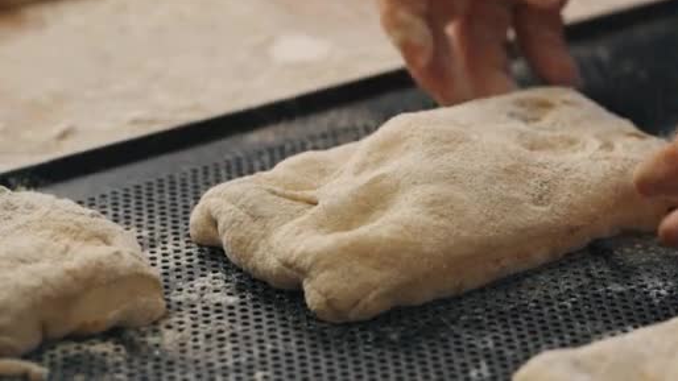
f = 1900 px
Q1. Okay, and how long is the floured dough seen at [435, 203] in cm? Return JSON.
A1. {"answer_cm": 17.0}

